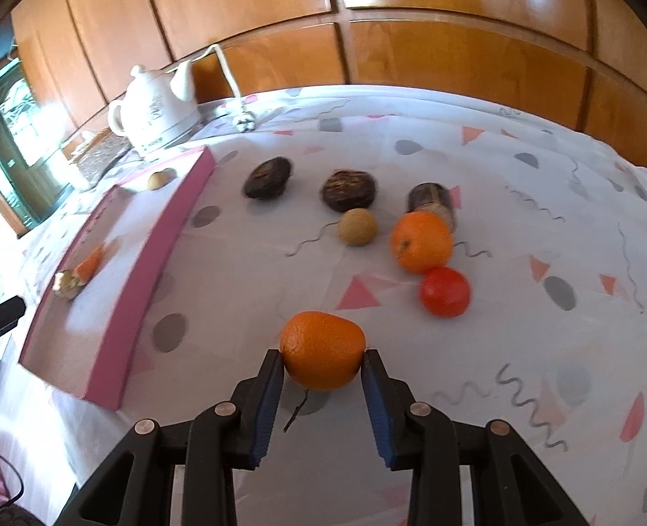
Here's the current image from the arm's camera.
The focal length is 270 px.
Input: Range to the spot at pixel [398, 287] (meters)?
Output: approx. 0.166 metres
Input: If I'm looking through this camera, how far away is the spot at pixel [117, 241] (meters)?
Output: approx. 0.255 metres
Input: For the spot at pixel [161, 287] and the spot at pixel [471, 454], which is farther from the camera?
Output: the spot at pixel [161, 287]
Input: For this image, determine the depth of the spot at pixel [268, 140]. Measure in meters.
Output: approx. 0.314 metres
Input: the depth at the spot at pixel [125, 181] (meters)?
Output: approx. 0.319 metres
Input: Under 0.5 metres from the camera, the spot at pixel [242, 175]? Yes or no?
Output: yes
